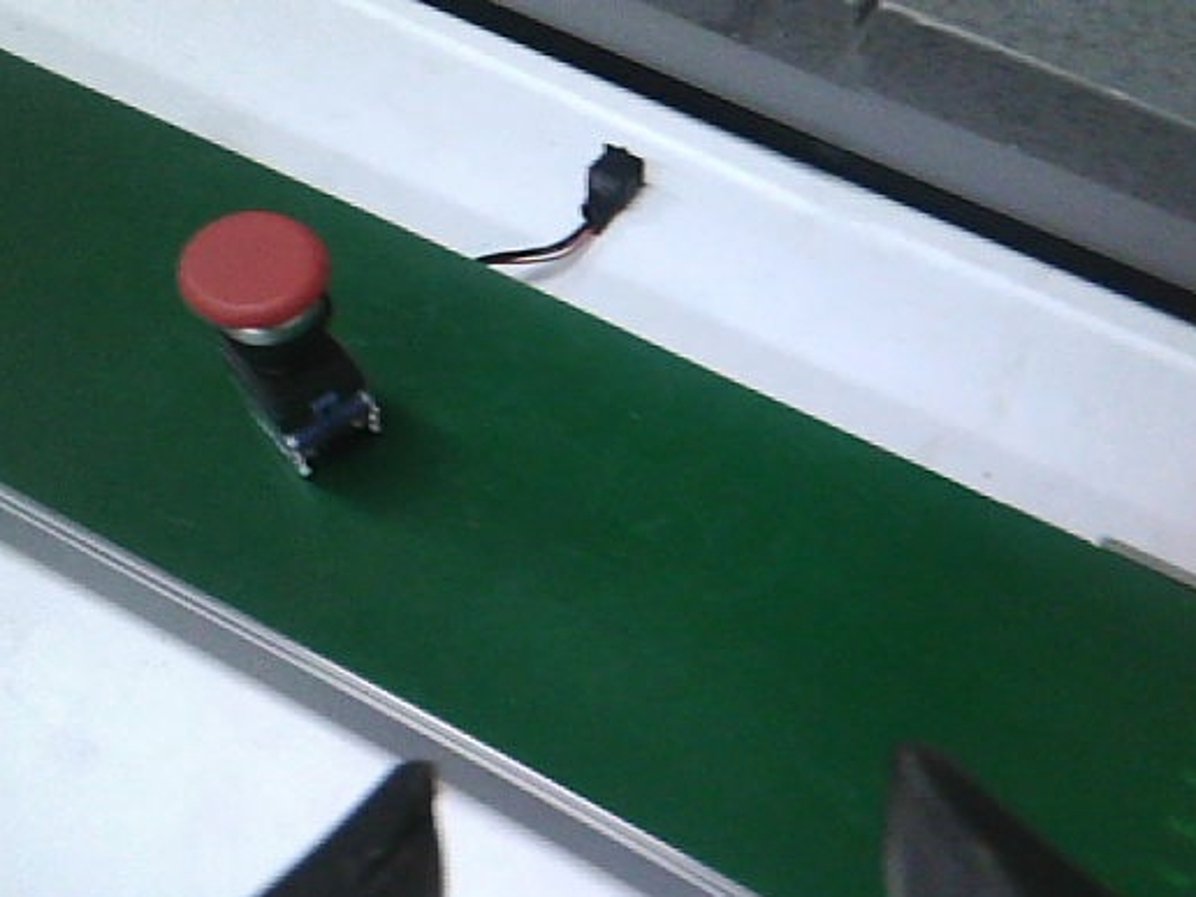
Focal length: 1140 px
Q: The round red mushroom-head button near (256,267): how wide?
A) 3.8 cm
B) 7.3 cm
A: A
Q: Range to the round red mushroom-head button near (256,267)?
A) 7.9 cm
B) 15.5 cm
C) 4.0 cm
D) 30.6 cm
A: D
